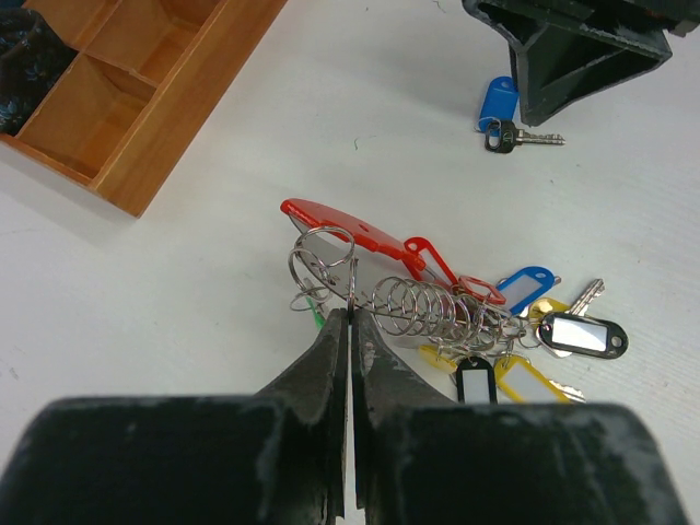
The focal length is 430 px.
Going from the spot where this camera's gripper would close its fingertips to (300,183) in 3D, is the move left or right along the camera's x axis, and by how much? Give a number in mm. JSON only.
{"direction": "left", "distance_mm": 38}

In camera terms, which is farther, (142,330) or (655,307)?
(142,330)

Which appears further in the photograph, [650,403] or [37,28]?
[37,28]

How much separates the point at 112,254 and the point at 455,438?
34.4 centimetres

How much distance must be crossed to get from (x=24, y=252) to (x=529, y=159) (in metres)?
0.385

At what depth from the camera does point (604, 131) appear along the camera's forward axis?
0.283 m

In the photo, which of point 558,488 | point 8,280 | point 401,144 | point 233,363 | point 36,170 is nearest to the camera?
point 558,488

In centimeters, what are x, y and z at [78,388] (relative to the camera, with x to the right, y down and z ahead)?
(-19.2, 8.8, 29.1)

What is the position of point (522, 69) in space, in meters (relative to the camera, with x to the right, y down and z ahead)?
(0.078, -0.090, 0.199)

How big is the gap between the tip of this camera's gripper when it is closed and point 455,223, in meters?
0.155

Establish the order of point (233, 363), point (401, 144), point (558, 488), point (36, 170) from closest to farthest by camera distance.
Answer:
1. point (558, 488)
2. point (233, 363)
3. point (401, 144)
4. point (36, 170)

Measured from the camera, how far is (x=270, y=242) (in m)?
0.299

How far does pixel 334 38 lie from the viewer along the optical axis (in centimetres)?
34.2

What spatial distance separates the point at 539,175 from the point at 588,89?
7.3 cm

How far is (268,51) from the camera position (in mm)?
348

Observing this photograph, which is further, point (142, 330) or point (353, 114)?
point (353, 114)

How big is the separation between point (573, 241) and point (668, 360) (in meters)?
0.084

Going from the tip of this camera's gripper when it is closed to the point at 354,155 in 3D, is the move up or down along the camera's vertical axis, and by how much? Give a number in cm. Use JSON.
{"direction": "up", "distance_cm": 9.5}

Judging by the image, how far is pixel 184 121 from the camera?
1.044 ft

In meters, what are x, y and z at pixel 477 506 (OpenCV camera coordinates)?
(0.008, 0.017, 0.029)

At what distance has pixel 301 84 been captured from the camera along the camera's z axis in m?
0.334

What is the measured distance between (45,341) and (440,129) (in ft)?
1.060

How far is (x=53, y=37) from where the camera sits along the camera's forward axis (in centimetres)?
29.8

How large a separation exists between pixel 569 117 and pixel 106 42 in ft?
1.140

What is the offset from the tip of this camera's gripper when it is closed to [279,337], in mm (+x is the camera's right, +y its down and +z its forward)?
(-48, 30, 130)

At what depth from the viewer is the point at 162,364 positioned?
286mm

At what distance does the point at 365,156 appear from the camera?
0.307 m
